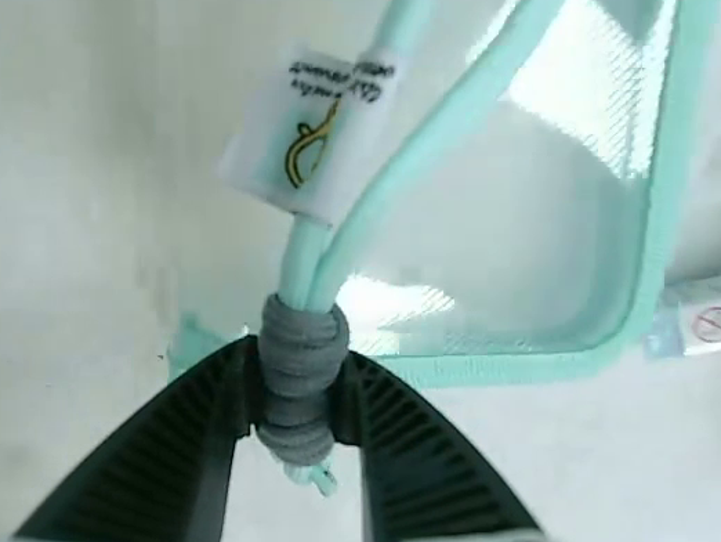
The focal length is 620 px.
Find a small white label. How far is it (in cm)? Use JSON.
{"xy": [312, 126], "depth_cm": 11.4}
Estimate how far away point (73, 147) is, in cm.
16.5
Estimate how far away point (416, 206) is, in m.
0.18
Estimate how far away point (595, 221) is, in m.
0.18
